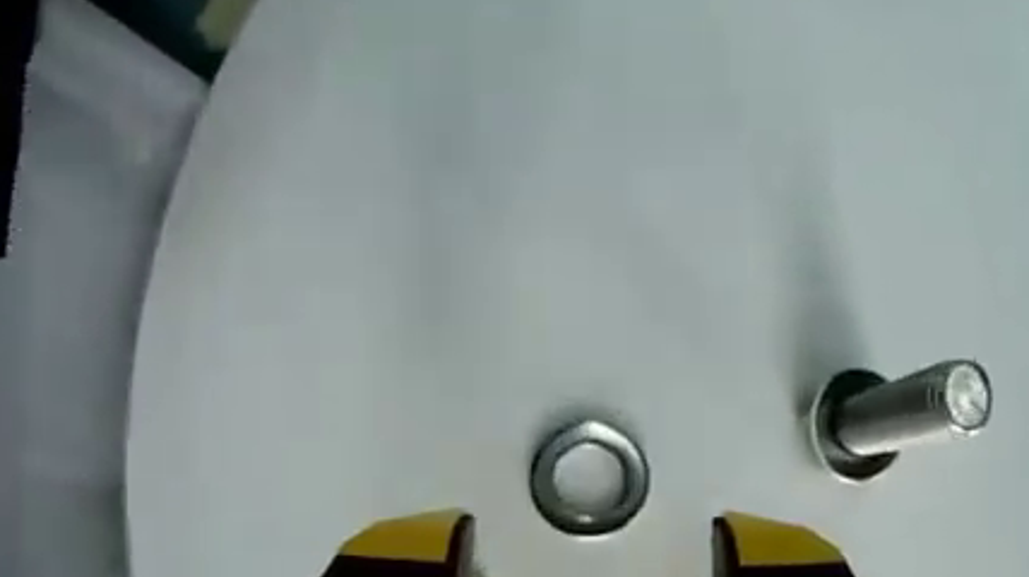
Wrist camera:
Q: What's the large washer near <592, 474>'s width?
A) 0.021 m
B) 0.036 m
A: B
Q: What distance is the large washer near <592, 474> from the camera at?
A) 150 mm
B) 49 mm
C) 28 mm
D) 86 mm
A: A
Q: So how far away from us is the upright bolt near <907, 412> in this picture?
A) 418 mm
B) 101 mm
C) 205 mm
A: B
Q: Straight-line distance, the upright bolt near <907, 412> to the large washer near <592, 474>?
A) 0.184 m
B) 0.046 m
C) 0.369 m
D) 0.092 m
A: D
